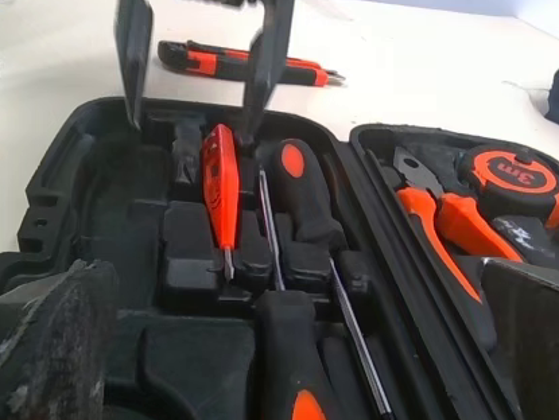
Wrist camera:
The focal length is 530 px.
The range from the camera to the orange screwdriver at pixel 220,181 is 23.5 centimeters.
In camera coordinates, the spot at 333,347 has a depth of 18.4 centimeters.
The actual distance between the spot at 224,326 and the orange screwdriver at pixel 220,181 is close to 8.2 centimeters.
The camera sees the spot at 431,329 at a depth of 18.3 centimeters.
